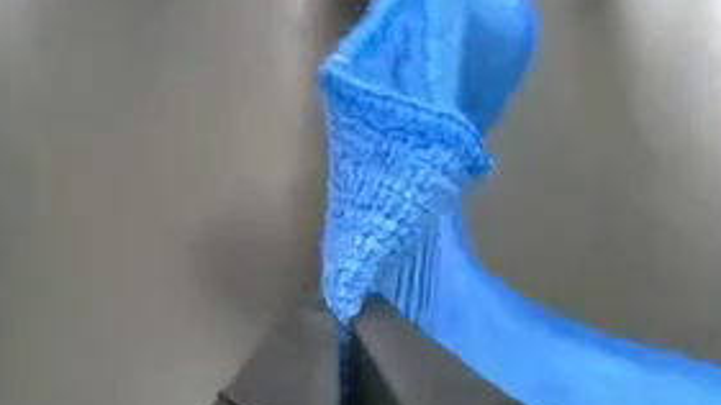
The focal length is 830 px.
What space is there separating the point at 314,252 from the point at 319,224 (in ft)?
0.047

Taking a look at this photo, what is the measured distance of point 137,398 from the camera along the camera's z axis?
0.234 metres

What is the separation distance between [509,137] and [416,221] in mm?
246

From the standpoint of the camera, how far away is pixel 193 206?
0.296m

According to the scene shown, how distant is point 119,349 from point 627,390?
151mm

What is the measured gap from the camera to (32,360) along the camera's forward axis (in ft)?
0.775

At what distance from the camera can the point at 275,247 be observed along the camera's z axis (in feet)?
0.941

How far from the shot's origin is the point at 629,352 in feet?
0.897

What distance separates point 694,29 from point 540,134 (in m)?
0.148

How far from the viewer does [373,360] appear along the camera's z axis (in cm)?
8.6

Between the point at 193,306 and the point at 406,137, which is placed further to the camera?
the point at 193,306

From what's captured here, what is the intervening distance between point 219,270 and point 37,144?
95 millimetres

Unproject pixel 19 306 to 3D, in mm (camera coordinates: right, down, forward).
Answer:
(-107, 33, 250)

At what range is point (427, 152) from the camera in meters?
0.121

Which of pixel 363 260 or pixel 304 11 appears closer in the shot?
pixel 363 260

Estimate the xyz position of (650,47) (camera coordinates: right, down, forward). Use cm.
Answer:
(14.3, -7.8, 43.3)

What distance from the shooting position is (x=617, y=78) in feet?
1.327

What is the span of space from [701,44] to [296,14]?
0.679 feet

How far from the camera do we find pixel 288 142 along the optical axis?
0.332m

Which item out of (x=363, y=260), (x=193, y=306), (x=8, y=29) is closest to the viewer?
(x=363, y=260)

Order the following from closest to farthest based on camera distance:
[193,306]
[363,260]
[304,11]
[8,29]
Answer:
[363,260] < [193,306] < [8,29] < [304,11]

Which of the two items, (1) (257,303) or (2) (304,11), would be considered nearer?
(1) (257,303)

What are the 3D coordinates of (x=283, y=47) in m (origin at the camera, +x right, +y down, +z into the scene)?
(-0.037, -0.072, 0.383)
